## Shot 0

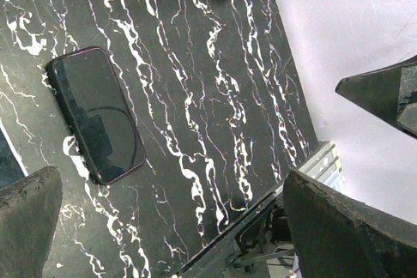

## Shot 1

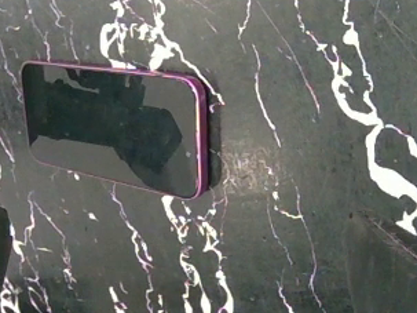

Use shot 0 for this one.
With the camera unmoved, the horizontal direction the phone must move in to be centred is right.
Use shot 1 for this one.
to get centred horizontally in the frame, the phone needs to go right.
